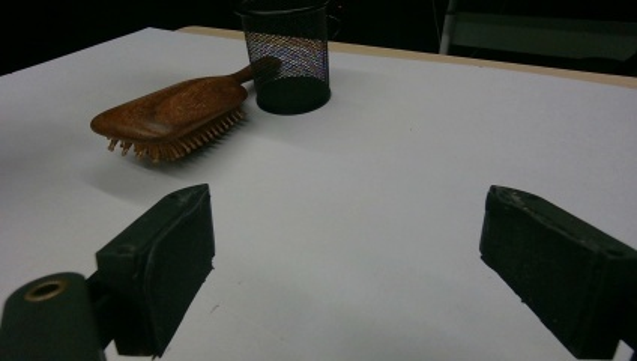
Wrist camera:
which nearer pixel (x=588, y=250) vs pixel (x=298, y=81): pixel (x=588, y=250)
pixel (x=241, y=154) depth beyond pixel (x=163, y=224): 8.6 inches
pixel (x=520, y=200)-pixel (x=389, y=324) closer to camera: pixel (x=520, y=200)
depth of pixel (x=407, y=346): 6.2 inches
